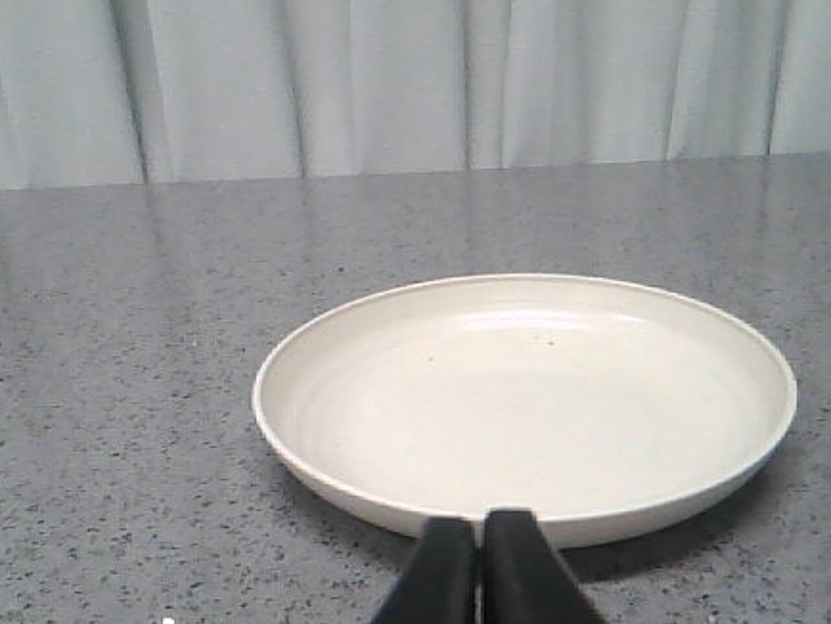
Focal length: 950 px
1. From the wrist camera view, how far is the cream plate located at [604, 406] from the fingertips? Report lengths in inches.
10.1 inches.
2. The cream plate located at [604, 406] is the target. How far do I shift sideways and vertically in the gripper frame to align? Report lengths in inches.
Right by 2.2 inches, down by 3.5 inches.
